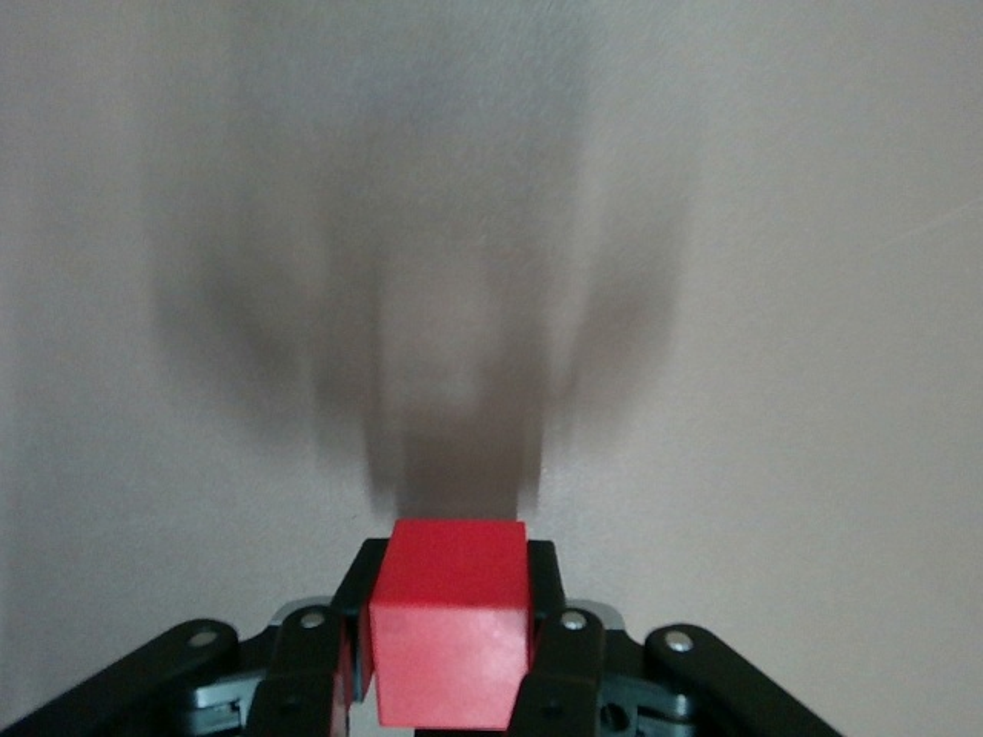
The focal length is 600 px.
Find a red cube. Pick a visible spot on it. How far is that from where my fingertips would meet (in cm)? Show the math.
Where the fingertips would meet: at (458, 599), depth ≈ 16.4 cm
Red cube: at (449, 607), depth ≈ 12.1 cm
Ahead = object depth − fingertip depth = 12.1 − 16.4 = -4.3 cm
Right of the fingertips ≈ 0.1 cm
Down from the fingertips ≈ -1.5 cm
Distance = √(ahead² + right² + down²) = √((-4.3)² + 0.1² + (-1.5)²) = 4.6 cm
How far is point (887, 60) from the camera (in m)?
0.150
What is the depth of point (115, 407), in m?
0.169
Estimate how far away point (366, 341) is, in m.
0.166
